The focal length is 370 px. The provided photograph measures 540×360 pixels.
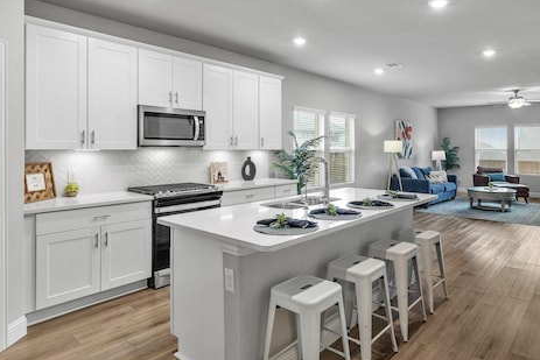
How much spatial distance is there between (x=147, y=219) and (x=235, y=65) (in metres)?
2.18

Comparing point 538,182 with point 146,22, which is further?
point 538,182

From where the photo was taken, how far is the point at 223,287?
2.17 metres

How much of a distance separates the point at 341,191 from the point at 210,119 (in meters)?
1.77

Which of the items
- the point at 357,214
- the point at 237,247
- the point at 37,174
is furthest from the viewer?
the point at 37,174

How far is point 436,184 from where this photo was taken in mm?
8529

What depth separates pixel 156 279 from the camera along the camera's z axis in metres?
3.78

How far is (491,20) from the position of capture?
3.50m

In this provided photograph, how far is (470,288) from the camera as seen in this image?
3527 mm

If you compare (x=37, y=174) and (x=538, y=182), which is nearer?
(x=37, y=174)

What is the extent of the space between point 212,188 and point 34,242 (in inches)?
64.9

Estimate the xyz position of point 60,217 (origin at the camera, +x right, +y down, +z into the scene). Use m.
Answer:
(-1.65, 0.28, 3.15)

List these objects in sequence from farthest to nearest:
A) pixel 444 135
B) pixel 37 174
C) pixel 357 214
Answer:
1. pixel 444 135
2. pixel 37 174
3. pixel 357 214

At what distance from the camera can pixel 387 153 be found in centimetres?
845

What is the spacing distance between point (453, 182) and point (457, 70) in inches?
174

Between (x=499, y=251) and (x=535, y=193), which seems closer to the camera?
(x=499, y=251)

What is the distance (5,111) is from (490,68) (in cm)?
618

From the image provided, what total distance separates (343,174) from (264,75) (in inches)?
117

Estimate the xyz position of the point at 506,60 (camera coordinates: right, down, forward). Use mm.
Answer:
(3490, -1768, 5023)

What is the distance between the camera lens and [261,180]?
5270mm

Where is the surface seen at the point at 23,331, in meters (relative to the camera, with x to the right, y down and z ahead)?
(-1.76, 1.09, 2.97)

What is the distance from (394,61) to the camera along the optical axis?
17.2ft

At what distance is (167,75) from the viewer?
13.1ft
